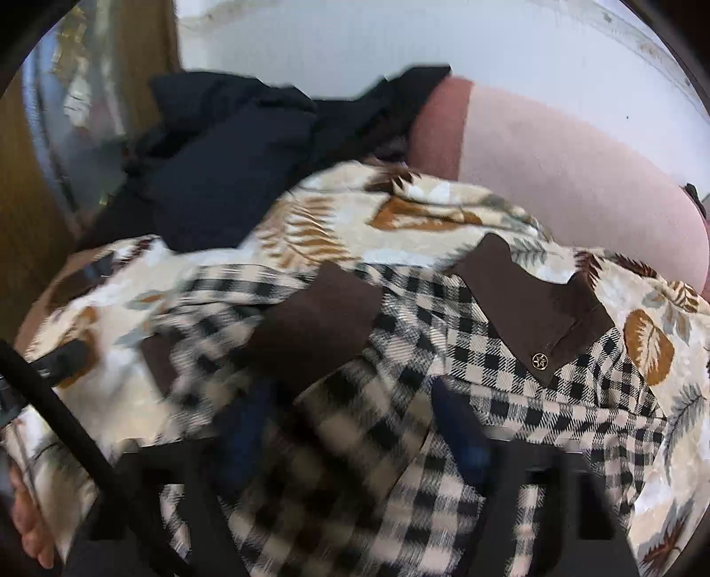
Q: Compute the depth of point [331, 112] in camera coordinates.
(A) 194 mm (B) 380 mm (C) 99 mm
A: B
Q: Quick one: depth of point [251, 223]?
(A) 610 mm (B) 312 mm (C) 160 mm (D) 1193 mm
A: B
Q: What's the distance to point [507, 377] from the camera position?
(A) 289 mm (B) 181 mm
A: B
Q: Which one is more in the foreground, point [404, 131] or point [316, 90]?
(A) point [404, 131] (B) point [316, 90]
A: A
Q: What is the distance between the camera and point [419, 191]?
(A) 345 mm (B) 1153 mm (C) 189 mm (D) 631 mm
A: A
